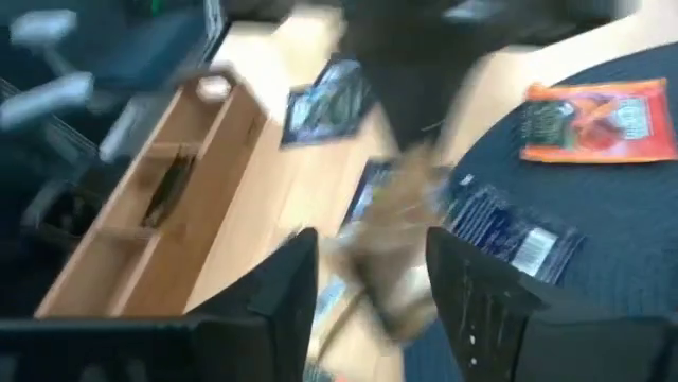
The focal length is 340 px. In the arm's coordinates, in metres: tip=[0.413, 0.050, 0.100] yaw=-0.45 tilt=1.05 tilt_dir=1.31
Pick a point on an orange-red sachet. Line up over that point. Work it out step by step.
Orange-red sachet: at (591, 123)
Going straight down, the gripper lands at: (393, 292)
Gap right in the image: about 0.128 m
Gap up in the image: about 0.115 m
Image right, in the arm's axes = (cos(yaw), sin(yaw)) = (cos(-0.45), sin(-0.45)) = (0.900, -0.435)
Image up, in the arm's axes = (-sin(yaw), cos(yaw)) = (0.435, 0.900)
Move = gap right * image right + gap up * image up = 0.128 * (0.900, -0.435) + 0.115 * (0.435, 0.900) = (0.165, 0.048) m
Target = tip + move = (0.413, 0.050) + (0.165, 0.048) = (0.578, 0.098) m
Length of the move = sqrt(0.165^2 + 0.048^2) = 0.172 m
Lined up before moving (within 0.02 m)? 0.172 >= 0.02, so no
